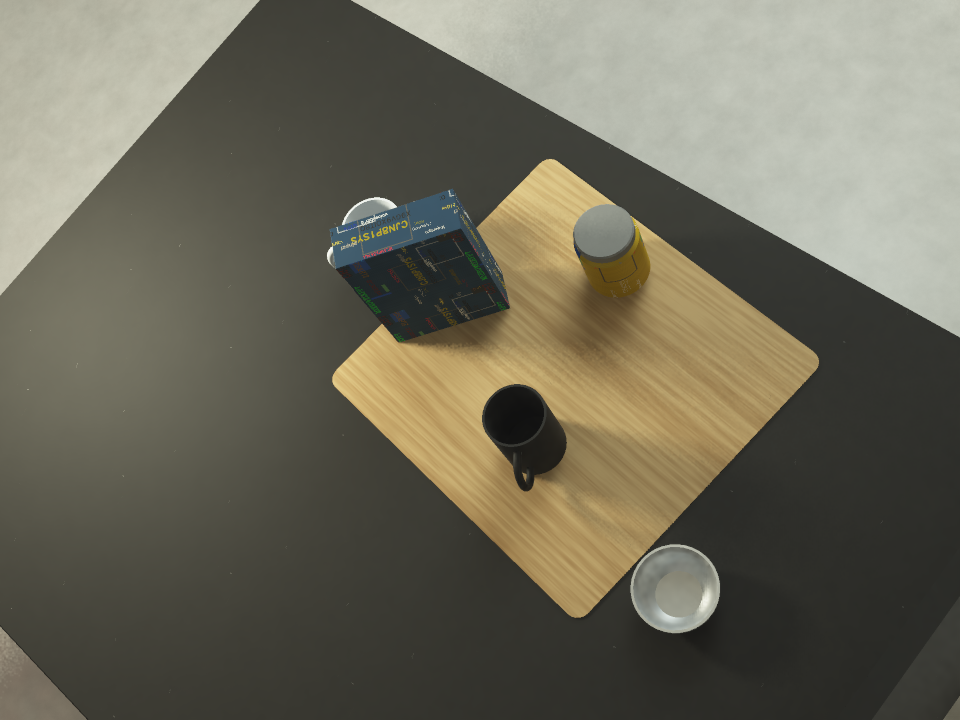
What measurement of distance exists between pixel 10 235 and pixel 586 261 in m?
1.740

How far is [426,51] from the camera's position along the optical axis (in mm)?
1879

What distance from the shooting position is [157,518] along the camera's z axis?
1701mm

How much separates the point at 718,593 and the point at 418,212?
1.831ft

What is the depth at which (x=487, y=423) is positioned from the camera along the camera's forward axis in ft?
4.957

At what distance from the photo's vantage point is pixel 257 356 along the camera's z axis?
175.6cm

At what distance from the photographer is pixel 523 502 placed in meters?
1.562

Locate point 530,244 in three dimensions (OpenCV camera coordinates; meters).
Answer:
(0.068, -0.155, 1.700)

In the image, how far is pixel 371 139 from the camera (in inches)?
72.64

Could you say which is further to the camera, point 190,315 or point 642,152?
point 642,152

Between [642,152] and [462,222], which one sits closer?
[462,222]

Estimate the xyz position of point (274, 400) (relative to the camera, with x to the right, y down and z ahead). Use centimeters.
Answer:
(-27.9, 5.5, 172.1)

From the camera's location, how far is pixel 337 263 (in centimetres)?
150.5

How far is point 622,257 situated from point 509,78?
1164 millimetres

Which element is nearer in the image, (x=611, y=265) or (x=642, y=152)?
(x=611, y=265)

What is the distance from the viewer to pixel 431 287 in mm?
1583

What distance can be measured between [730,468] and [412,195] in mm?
602
